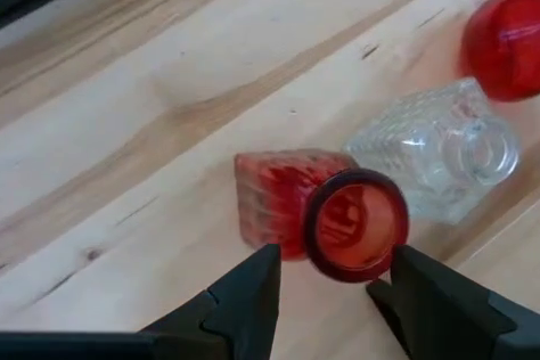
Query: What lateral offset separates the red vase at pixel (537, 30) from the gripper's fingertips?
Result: right: 11.4 cm
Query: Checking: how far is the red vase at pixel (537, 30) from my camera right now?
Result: 19.7 cm
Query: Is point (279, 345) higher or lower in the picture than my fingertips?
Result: lower
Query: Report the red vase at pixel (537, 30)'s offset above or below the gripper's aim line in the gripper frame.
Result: up: 7.3 cm
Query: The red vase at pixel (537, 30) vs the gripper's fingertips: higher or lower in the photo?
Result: higher
